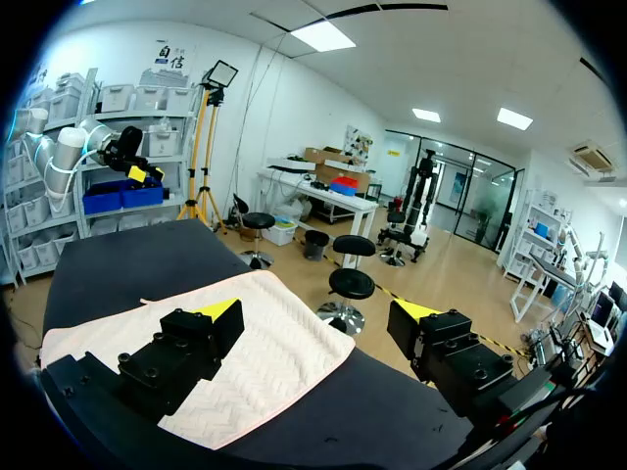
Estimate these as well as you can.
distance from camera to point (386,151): 4513 mm.
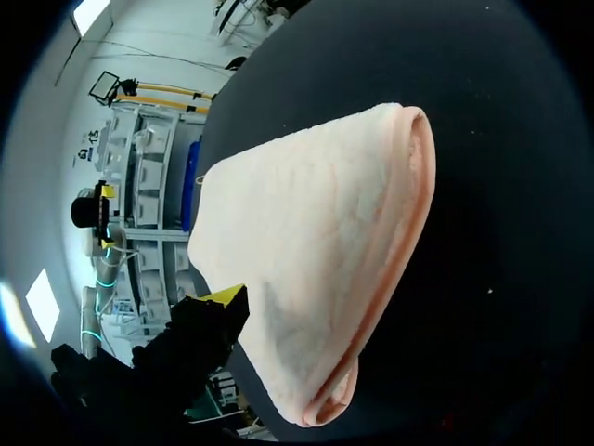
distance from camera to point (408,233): 70 mm.
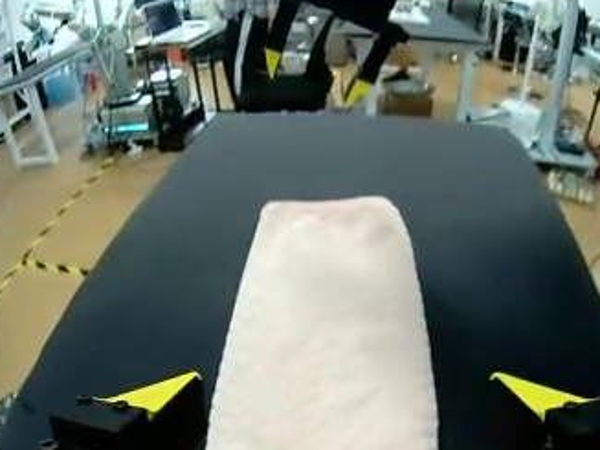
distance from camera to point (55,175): 2279 mm.
